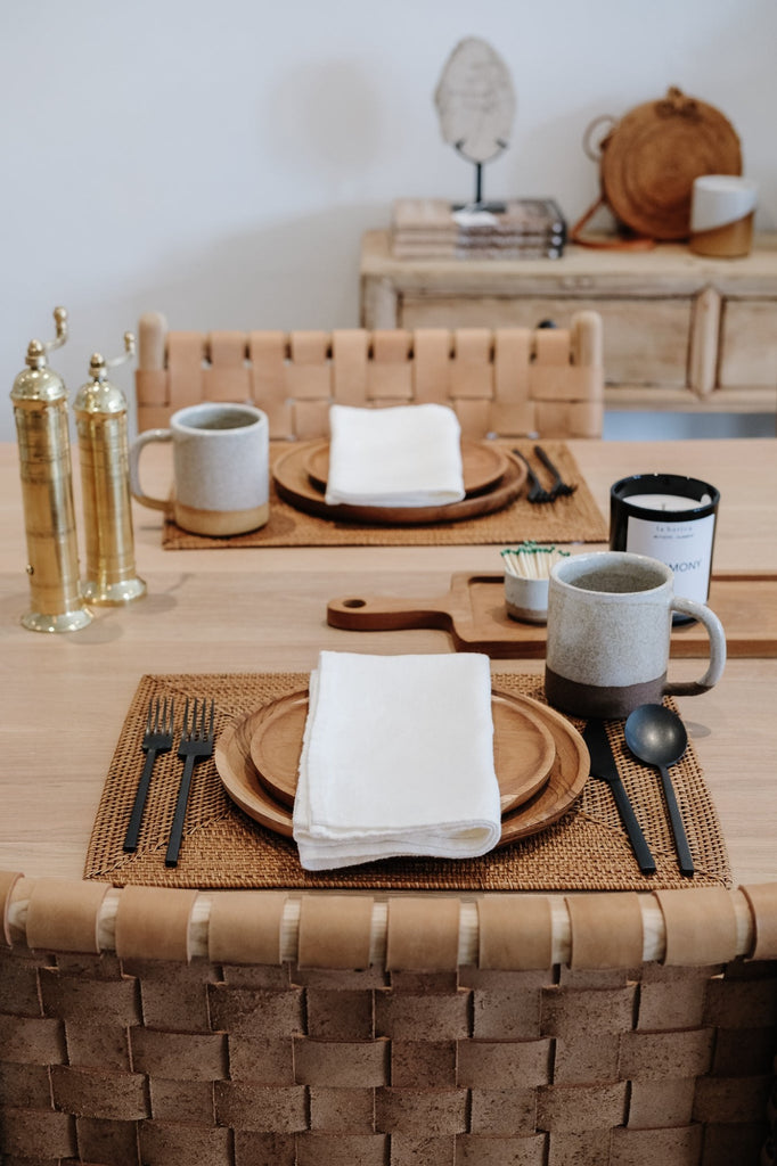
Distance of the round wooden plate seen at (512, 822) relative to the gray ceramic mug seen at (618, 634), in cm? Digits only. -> 19.8
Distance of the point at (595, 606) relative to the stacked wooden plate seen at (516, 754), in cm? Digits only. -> 13.0
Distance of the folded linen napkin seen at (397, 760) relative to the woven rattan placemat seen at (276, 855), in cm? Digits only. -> 11.5
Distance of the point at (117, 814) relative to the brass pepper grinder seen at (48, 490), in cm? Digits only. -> 37.2
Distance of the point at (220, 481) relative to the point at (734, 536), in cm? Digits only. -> 49.2
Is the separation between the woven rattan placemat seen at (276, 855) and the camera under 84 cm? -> No.
